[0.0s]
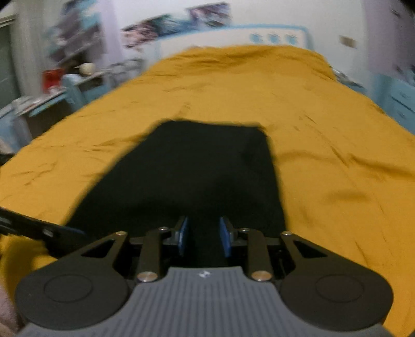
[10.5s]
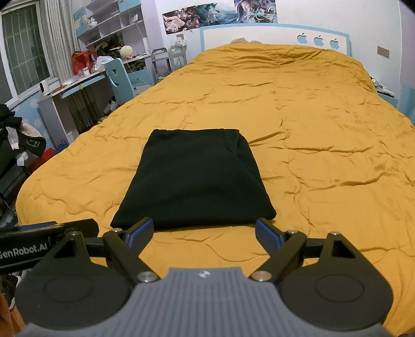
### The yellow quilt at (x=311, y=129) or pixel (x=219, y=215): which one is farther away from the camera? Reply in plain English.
The yellow quilt at (x=311, y=129) is further away.

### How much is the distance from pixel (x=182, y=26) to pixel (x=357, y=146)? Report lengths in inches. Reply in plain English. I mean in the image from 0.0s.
It comes to 82.0 inches.

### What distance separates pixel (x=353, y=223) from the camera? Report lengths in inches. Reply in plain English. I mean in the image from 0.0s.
Close to 6.8 inches.

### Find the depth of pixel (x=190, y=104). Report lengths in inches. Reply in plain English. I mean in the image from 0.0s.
Depth: 26.5 inches.

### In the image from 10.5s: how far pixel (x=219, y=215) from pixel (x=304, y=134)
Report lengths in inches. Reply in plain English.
Approximately 16.1 inches.

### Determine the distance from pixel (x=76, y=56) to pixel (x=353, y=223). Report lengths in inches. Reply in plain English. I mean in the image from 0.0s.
That's roughly 127.8 inches.

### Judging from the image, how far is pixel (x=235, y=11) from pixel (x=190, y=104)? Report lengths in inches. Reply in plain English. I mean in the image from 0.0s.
61.4 inches or so.

